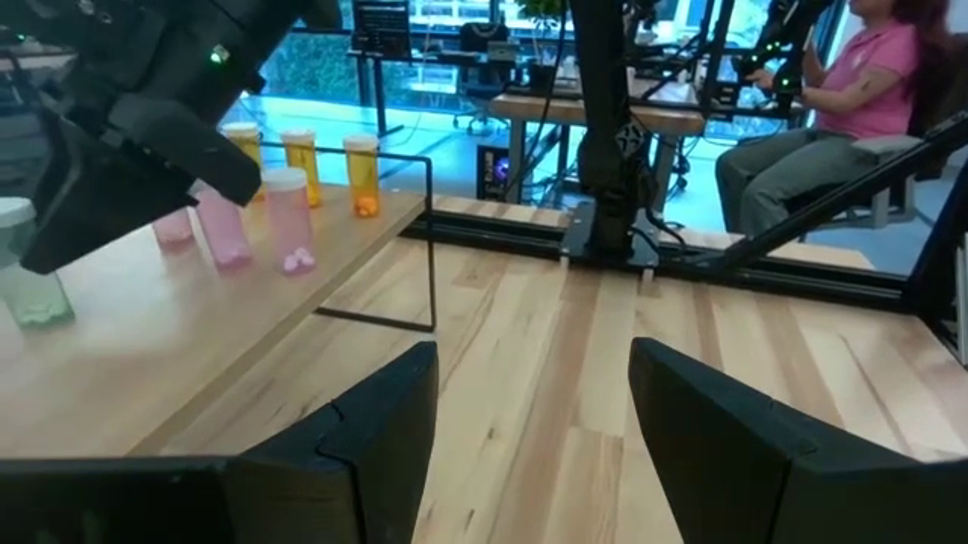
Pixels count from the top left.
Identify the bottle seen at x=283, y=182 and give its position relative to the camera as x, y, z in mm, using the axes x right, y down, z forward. (-119, -55, 282)
